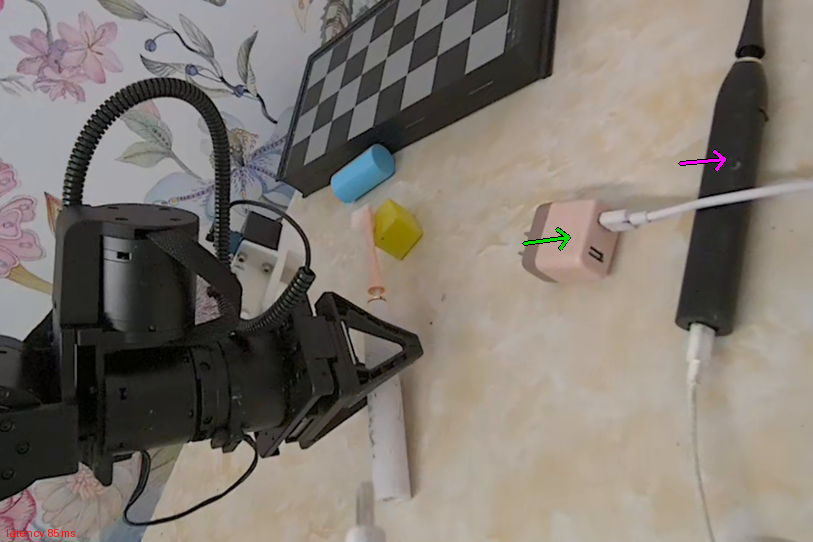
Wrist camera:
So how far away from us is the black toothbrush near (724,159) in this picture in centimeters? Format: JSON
{"value_cm": 31.6}
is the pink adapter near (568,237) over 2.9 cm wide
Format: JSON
{"value": true}
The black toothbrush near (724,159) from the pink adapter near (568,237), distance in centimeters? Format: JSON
{"value_cm": 8.4}
